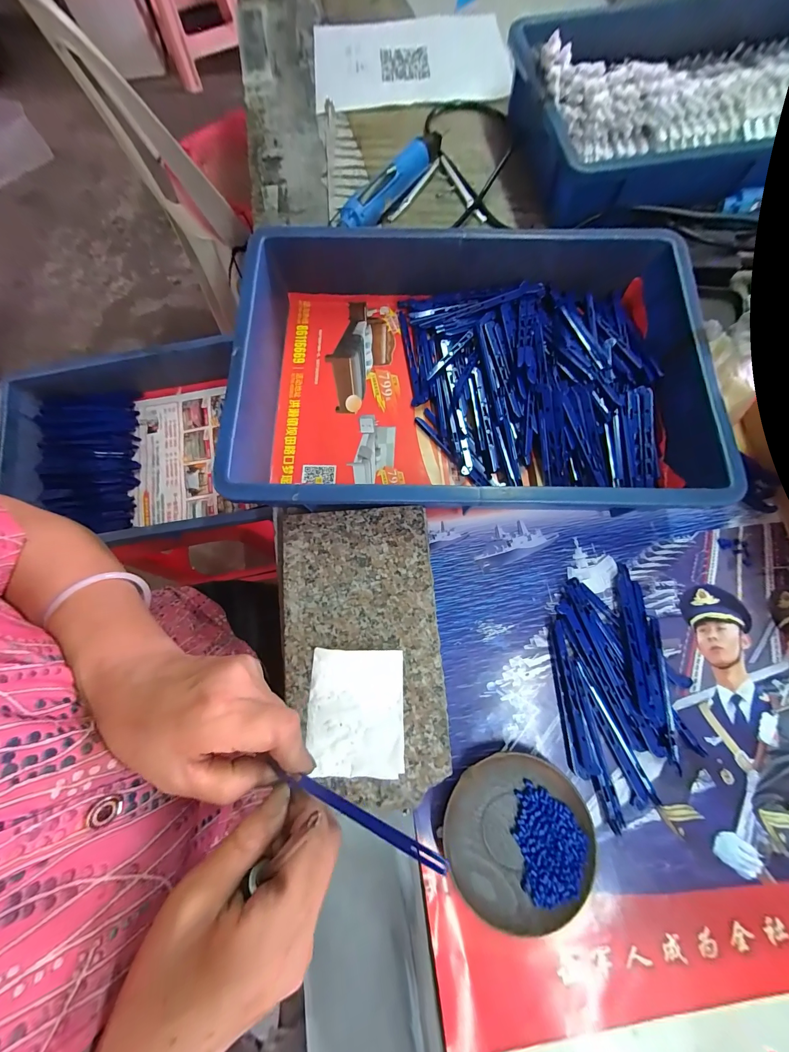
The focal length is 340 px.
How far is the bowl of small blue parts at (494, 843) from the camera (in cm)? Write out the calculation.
Edges: (518, 752), (519, 937)
Physical span ≈ 14.7 cm
Span in pixels = √((519 − 518)² + (937 − 752)²) = 185 px
Depth = focal length × physical span / span in pixels = 340 × 14.7 / 185 = 27.0 cm
